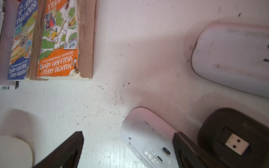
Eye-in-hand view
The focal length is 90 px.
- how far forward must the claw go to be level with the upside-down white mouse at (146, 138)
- I'd say 10 millimeters.
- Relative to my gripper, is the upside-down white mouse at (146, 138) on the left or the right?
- My answer: right.
